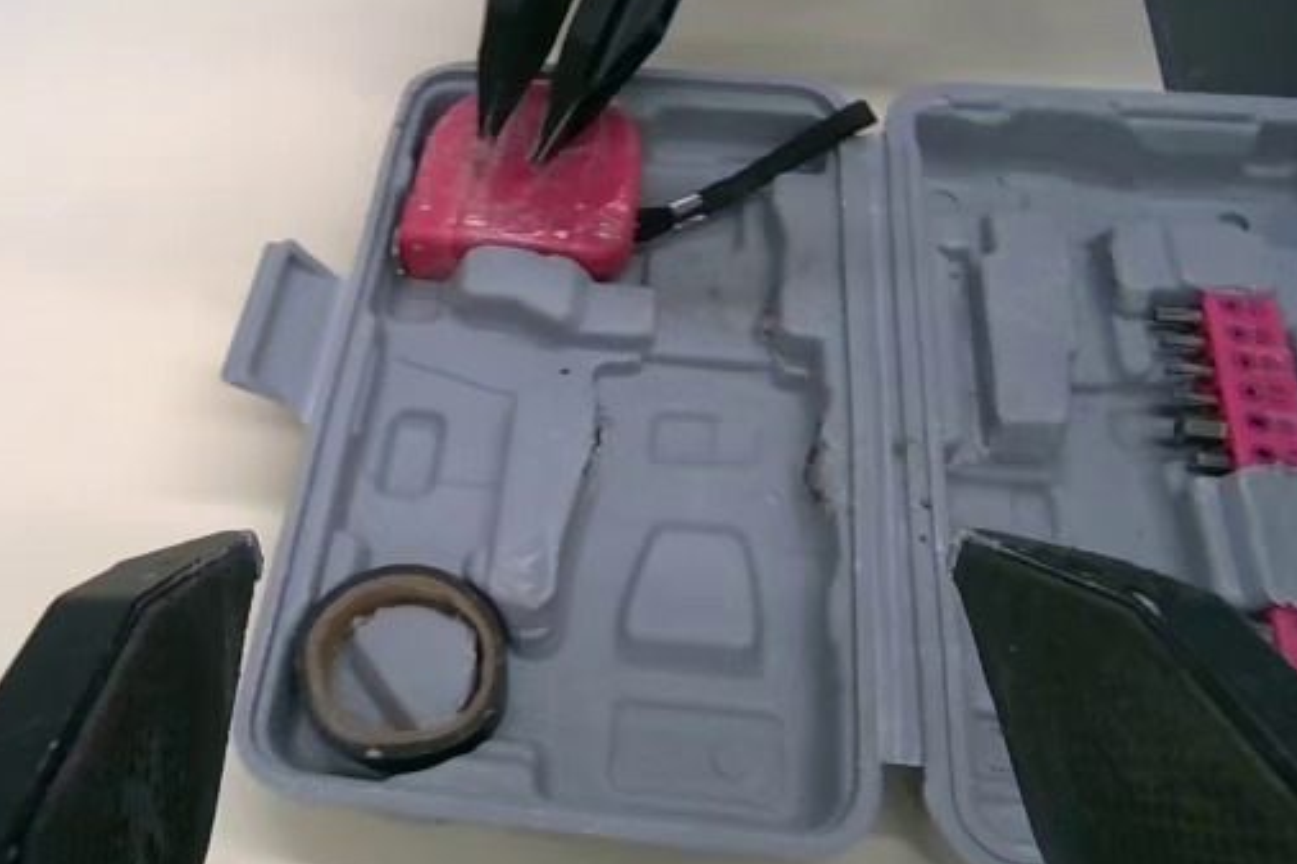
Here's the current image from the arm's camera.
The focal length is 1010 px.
Which direction, right or left, would you tug the black tape roll to get it nearer the middle of the image?
[a] left
[b] right
[b] right
In a per-half count of items, which half's total, right or left, does the black tape roll add to?
[a] left
[b] right
[a] left
